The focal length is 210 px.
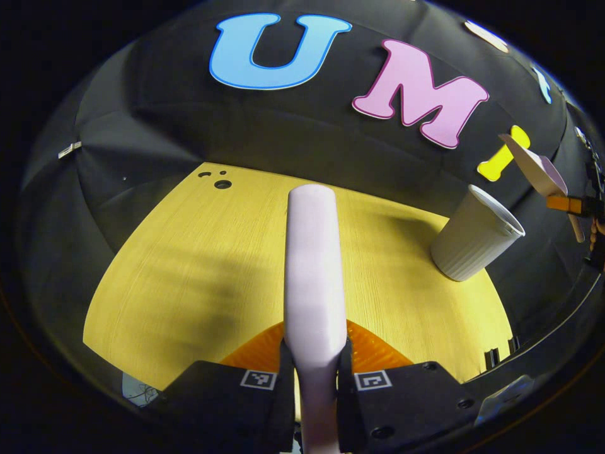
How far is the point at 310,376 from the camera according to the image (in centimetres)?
8.1

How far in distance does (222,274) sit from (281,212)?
0.243 meters

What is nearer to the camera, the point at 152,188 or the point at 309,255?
the point at 309,255

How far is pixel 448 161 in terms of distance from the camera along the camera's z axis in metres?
0.500

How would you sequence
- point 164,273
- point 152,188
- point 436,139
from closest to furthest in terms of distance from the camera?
point 164,273
point 436,139
point 152,188

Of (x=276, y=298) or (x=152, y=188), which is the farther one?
(x=152, y=188)

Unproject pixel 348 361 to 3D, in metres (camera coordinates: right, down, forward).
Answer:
(0.022, 0.075, 0.076)

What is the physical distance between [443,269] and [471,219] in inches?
6.94

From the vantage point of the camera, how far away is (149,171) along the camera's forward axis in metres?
0.545

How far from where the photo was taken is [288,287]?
10.9 cm

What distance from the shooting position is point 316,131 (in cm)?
53.5

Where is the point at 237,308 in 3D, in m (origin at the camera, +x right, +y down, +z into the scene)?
(-0.108, 0.151, 0.296)

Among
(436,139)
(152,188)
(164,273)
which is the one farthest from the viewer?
(152,188)

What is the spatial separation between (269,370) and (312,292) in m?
0.054

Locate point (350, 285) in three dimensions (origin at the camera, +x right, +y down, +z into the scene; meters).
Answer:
(0.095, 0.133, 0.380)

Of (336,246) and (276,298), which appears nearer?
(336,246)

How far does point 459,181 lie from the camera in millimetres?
540

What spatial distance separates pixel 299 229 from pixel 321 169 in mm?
553

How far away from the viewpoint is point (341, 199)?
0.631 metres

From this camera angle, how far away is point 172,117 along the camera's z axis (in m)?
0.480

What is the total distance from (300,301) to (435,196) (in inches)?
28.77

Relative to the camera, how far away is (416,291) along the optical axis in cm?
39.0

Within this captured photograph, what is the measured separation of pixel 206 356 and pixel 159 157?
704mm
